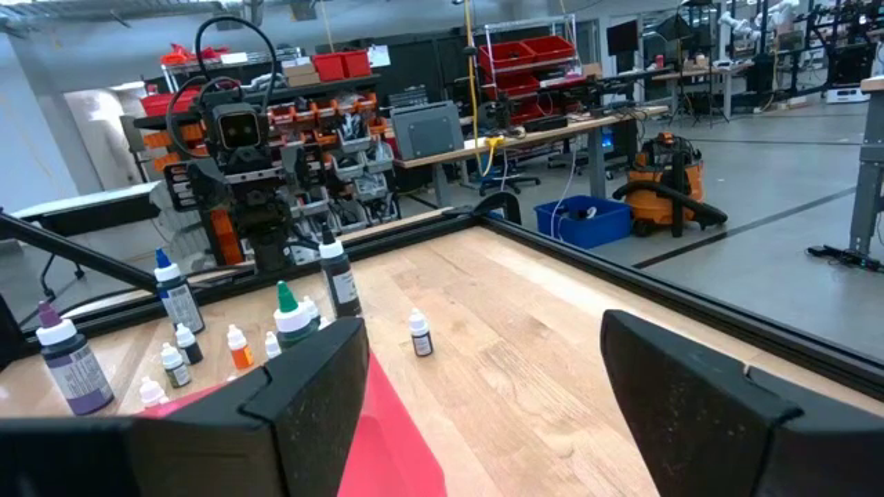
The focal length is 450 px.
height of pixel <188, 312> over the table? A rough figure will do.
38 millimeters.
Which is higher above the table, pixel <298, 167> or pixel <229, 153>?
Pixel <229, 153>.
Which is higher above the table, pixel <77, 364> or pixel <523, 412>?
Pixel <77, 364>.
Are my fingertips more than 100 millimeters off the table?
Yes.
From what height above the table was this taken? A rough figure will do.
244 millimeters.
